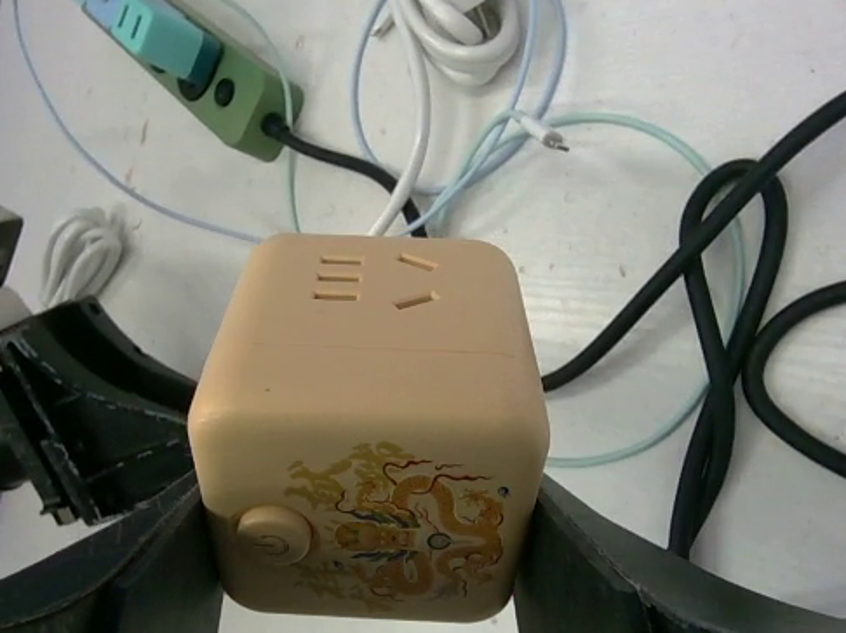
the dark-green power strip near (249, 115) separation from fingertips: 28.6 cm.
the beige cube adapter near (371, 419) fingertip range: 5.0 cm.
